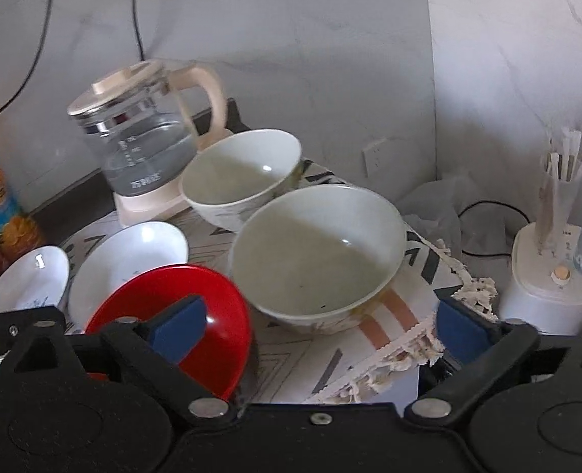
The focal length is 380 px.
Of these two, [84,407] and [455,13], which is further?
[455,13]

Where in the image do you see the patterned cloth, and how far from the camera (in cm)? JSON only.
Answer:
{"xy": [310, 366], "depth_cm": 32.8}

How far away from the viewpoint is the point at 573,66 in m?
0.543

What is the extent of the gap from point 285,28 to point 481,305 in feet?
2.016

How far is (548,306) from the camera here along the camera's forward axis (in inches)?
22.29

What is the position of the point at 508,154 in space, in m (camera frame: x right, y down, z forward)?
(0.558, -0.206, 0.842)

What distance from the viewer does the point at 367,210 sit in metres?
0.352

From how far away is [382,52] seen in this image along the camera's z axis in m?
0.806

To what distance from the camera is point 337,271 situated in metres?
0.382

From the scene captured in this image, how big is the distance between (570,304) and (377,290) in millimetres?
510

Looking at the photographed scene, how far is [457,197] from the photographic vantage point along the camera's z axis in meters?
1.006

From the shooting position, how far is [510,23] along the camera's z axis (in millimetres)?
620

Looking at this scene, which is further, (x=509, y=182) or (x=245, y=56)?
(x=509, y=182)

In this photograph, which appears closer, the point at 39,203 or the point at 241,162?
the point at 241,162

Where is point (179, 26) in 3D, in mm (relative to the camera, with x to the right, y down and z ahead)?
(-202, -359, 567)

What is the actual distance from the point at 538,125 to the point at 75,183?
0.985 m

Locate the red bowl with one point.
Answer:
(209, 305)

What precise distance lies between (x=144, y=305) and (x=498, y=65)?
85.6cm

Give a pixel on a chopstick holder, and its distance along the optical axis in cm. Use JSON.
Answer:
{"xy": [556, 210], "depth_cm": 54.4}

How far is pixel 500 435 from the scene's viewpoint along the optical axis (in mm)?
46
